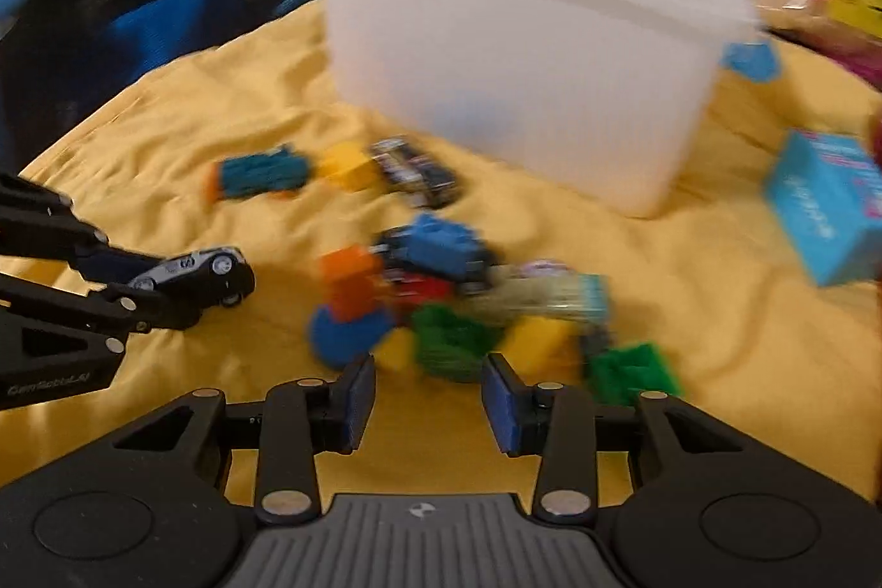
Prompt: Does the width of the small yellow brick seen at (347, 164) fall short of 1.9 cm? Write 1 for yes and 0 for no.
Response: 0

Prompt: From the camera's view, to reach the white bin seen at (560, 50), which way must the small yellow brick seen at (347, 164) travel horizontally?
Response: right

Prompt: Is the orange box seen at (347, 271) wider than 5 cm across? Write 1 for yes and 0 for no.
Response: 0

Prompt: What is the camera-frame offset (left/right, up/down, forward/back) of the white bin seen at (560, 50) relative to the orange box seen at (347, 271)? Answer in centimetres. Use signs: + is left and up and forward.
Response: -10.1, 11.1, 2.7

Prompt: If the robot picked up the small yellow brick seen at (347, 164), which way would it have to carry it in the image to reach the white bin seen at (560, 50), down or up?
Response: up

